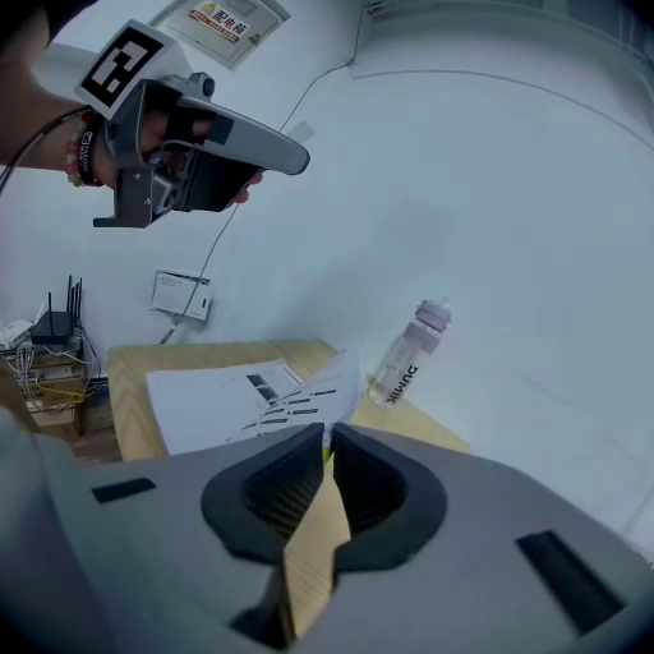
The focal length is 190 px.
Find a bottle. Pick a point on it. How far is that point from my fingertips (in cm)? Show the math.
Where the fingertips would meet: pixel (318, 418), depth ≈ 10.7 cm
Bottle: pixel (424, 330), depth ≈ 40.9 cm
Ahead = object depth - fingertip depth = 40.9 - 10.7 = 30.2 cm
Right of the fingertips ≈ 21.9 cm
Down from the fingertips ≈ -4.8 cm
Distance = √(ahead² + right² + down²) = √(30.2² + 21.9² + (-4.8)²) = 37.6 cm
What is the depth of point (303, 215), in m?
0.785
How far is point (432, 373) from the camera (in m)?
0.526
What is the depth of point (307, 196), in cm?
77.9
